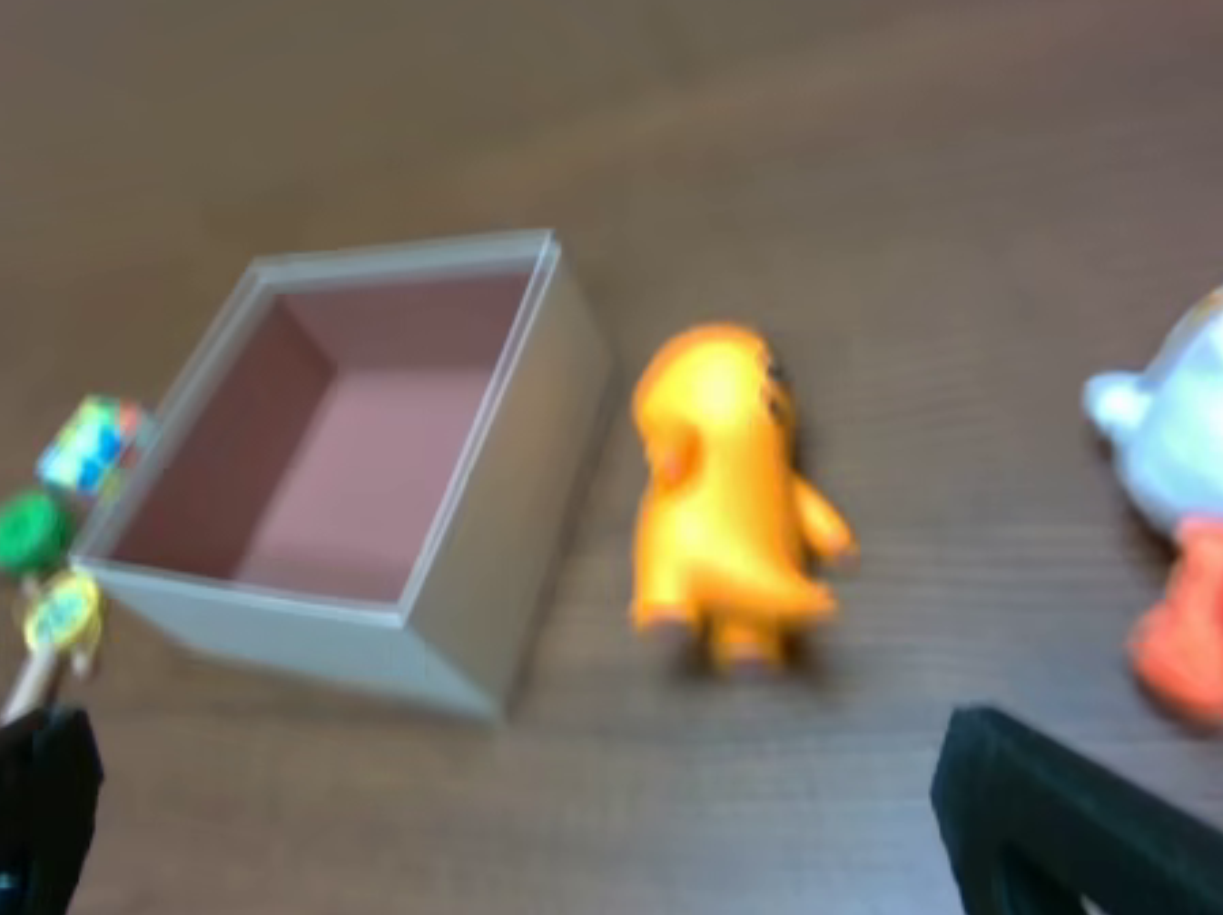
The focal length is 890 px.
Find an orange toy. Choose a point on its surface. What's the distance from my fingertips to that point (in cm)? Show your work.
Where the fingertips would meet: pixel (502, 756), depth ~ 9.5 cm
Orange toy: pixel (739, 518), depth ~ 31.5 cm
Forward = object depth - fingertip depth = 31.5 - 9.5 = 22.0 cm
Right of the fingertips ~ 8.4 cm
Down from the fingertips ~ -0.4 cm
Total distance = sqrt(forward**2 + right**2 + down**2) = sqrt(22.0**2 + 8.4**2 + (-0.4)**2) = 23.6 cm
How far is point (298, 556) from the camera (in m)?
0.47
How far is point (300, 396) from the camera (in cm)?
51.8
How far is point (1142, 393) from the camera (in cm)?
30.7
